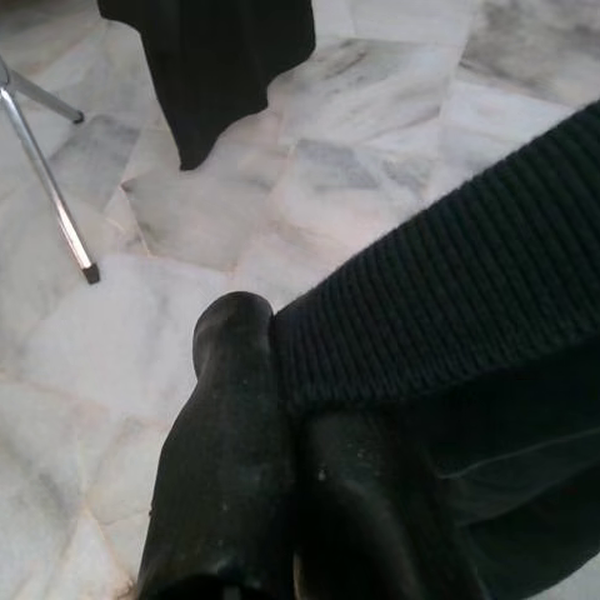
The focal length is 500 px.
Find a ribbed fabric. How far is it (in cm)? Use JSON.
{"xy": [510, 274], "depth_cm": 5.7}
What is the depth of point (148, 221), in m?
0.927
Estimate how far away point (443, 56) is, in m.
0.992
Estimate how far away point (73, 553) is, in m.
0.711
